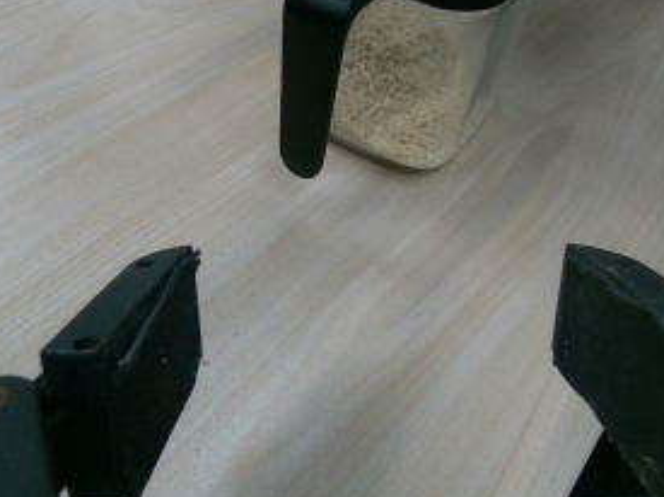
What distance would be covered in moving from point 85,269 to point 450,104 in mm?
128

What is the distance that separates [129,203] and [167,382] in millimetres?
113

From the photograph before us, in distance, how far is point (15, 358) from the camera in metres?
0.15

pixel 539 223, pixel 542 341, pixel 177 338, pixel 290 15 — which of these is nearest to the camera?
pixel 177 338

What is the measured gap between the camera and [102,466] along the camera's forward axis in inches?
2.67

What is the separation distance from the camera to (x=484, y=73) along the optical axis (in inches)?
6.69

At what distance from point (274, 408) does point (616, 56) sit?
0.773ft

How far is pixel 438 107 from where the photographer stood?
173mm

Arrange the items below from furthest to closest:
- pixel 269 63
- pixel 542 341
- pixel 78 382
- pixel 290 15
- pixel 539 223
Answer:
1. pixel 269 63
2. pixel 539 223
3. pixel 542 341
4. pixel 290 15
5. pixel 78 382

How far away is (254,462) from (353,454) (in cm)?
2.5

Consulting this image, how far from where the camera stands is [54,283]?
0.527 feet

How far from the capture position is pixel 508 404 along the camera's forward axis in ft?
0.48

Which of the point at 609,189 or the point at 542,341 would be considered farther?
the point at 609,189

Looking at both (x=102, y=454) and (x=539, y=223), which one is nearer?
(x=102, y=454)

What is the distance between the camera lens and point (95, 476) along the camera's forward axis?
0.07m

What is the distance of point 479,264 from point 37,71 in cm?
19.7

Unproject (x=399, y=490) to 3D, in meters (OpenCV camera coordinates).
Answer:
(0.017, 0.060, 0.131)

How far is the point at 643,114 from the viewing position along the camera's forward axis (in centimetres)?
22.7

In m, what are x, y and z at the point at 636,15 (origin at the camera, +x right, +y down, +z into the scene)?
(0.165, -0.126, 0.277)

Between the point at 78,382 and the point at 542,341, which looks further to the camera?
the point at 542,341

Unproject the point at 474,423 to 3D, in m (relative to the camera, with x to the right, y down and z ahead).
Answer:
(0.039, 0.048, 0.142)

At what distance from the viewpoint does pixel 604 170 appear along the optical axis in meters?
0.20

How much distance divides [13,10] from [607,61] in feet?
0.94
